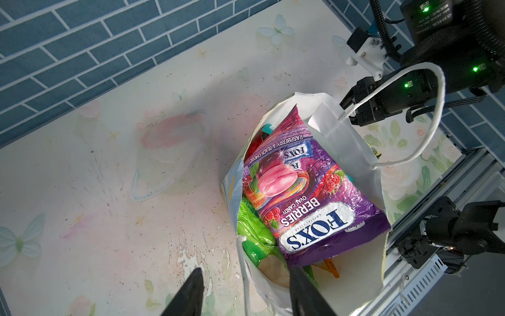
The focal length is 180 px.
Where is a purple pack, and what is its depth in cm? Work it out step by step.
Position in the image: (321, 218)
Edge pixels: (269, 228), (341, 168)
Size in the image = √((341 − 269)² + (228 − 168)²) = 94 px
Physical size ≈ 11.3 cm
Depth = focal length × physical size ÷ size in the image = 180 × 11.3 ÷ 94 = 21.6 cm
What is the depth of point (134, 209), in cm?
42.4
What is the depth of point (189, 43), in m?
0.547
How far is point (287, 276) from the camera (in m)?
0.246
